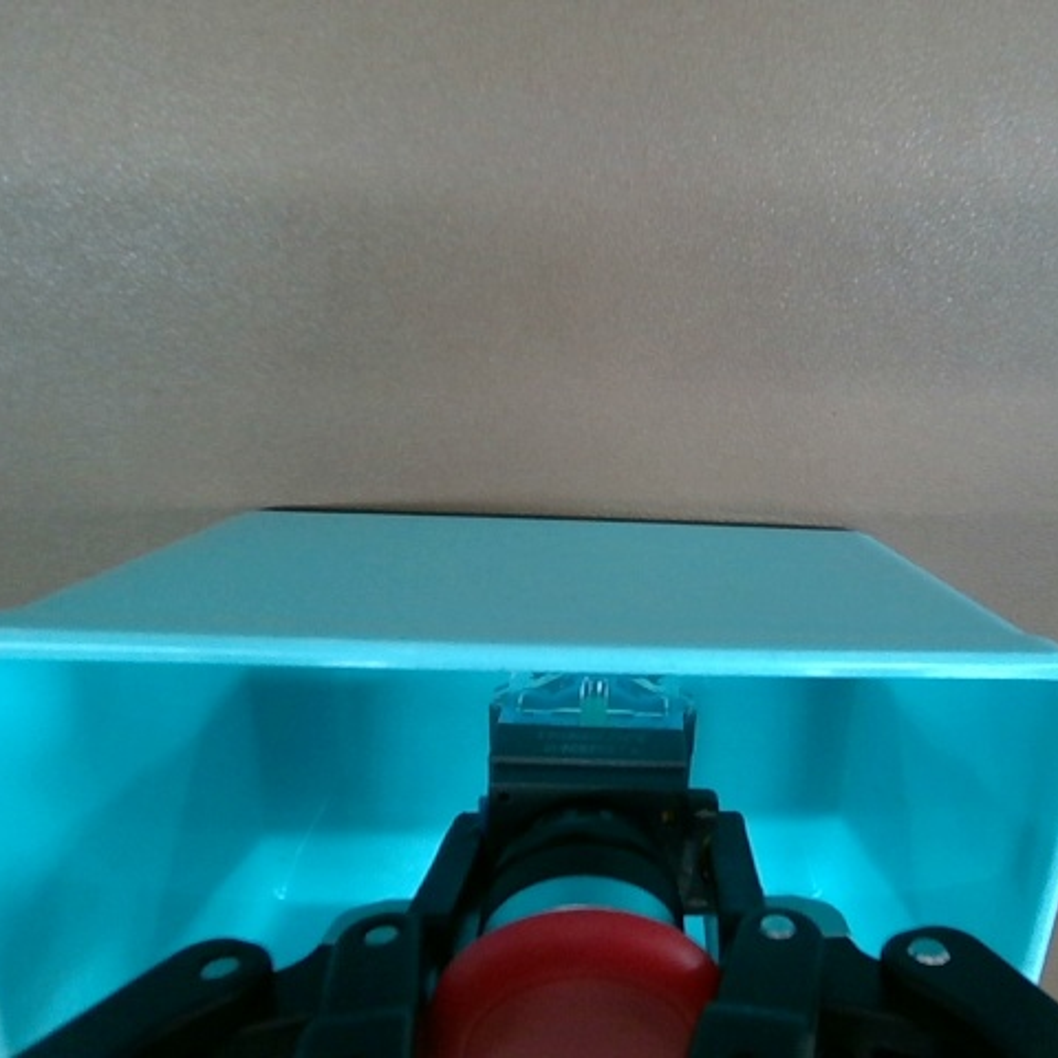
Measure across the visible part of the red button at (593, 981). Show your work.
Real size ≈ 3.1 cm
Opposite edges: (439, 981), (715, 981)
Size in the image = 715 − 439 = 276 px
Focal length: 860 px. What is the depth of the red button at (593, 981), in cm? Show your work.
Distance from the camera = focal length × real size / size in the image = 860 × 3.1 / 276 = 9.7 cm
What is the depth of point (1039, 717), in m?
0.115
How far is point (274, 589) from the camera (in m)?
0.115
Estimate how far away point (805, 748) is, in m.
0.183
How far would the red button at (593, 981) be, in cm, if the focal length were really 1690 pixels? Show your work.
Distance from the camera = focal length × real size / size in the image = 1690 × 3.1 / 276 = 19.0 cm
